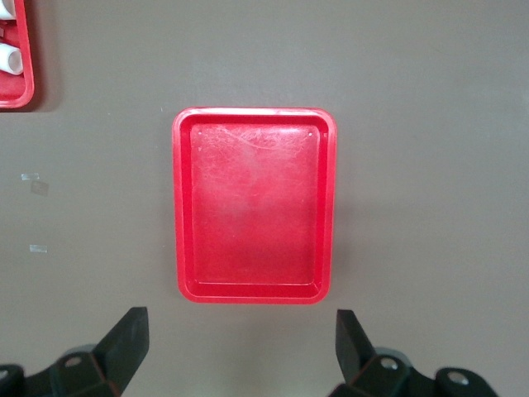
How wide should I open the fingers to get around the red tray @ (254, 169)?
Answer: about 27 cm
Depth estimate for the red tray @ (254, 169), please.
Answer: about 55 cm
